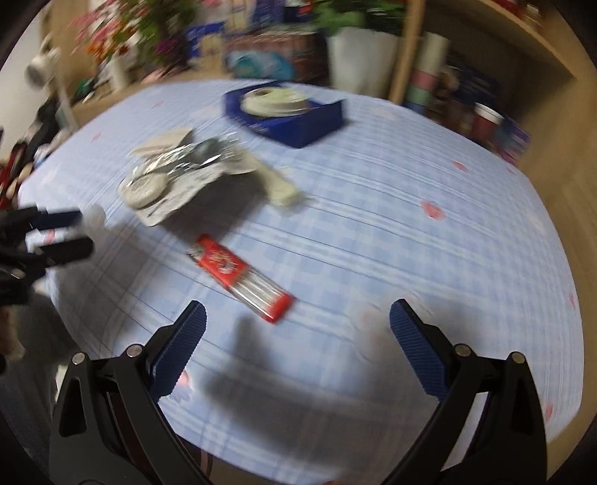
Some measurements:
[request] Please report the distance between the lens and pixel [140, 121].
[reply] Approximately 0.332m.
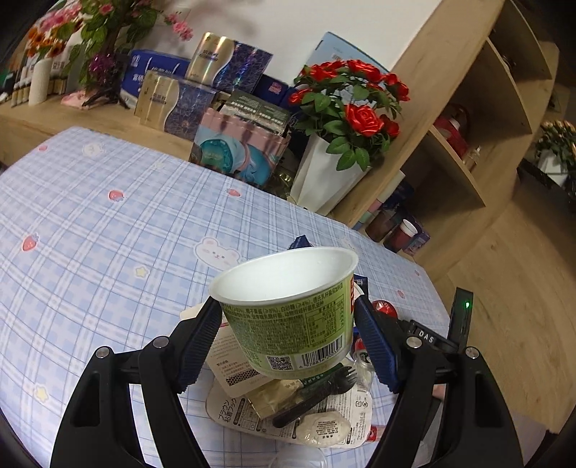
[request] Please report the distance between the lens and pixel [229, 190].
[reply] Approximately 0.425m.
